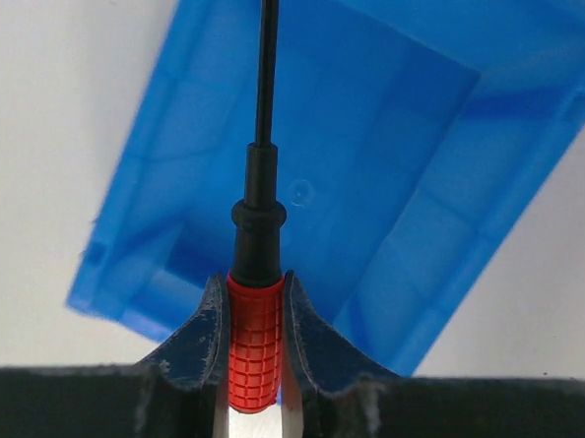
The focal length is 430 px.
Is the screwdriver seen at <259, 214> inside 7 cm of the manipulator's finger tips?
Yes.
